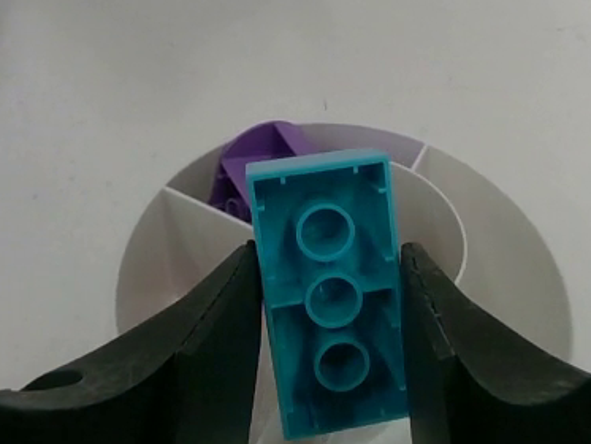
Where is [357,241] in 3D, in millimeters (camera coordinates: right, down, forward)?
(14, 4, 141)

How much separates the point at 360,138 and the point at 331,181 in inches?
4.55

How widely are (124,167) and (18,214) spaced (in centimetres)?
5.7

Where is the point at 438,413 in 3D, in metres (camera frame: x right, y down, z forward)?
(0.018, 0.024, 0.081)

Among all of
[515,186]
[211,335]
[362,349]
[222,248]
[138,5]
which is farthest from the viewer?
[138,5]

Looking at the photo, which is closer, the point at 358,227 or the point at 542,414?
the point at 542,414

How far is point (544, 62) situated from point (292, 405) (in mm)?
403

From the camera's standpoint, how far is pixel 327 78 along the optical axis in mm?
416

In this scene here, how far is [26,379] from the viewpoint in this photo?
0.890 ft

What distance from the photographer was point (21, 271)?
11.91 inches

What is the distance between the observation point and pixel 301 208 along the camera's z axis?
138mm

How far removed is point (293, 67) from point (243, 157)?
200mm

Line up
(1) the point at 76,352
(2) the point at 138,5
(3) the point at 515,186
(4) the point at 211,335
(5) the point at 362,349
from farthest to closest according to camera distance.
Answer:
(2) the point at 138,5 > (3) the point at 515,186 > (1) the point at 76,352 > (5) the point at 362,349 > (4) the point at 211,335

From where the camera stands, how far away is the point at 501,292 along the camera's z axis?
8.98 inches

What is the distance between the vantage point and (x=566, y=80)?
447mm

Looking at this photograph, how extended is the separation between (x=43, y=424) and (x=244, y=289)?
77 mm

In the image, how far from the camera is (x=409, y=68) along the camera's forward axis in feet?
1.419

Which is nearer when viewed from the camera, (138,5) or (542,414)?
(542,414)

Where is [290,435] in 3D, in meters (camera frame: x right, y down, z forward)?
(-0.001, 0.047, 0.143)

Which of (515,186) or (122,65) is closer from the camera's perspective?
(515,186)

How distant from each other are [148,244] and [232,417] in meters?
0.117

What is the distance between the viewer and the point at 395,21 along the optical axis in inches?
18.52

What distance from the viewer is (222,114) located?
1.253ft
